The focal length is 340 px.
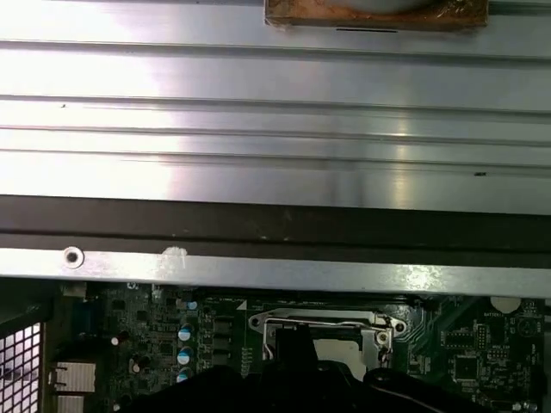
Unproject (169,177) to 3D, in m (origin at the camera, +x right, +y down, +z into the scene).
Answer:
(-0.078, -0.024, 0.256)

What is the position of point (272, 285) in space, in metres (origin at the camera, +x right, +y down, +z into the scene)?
(0.000, 0.016, 0.074)

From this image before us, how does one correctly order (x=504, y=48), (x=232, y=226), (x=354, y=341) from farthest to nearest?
(x=504, y=48) → (x=354, y=341) → (x=232, y=226)

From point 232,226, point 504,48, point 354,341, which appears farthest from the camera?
point 504,48

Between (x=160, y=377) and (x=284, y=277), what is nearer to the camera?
(x=284, y=277)

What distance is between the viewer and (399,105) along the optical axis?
25.1 centimetres

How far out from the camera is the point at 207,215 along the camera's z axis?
74 millimetres

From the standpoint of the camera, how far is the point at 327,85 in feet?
0.823

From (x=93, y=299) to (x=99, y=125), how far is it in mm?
128

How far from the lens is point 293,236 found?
0.240 ft

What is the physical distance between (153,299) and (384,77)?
0.740ft

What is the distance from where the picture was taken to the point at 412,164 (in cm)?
25.5

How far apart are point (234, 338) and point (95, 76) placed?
0.215 m

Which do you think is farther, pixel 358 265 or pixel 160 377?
pixel 160 377

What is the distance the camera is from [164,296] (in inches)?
8.79

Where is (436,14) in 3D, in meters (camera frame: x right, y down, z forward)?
(0.115, -0.139, 0.239)

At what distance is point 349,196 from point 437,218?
182 millimetres

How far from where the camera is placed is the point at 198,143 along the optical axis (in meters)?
0.256

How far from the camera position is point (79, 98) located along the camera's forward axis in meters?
0.253

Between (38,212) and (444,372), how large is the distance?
245 millimetres

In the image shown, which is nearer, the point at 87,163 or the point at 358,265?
the point at 358,265

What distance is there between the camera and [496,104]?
251mm

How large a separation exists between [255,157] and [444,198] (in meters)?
0.143
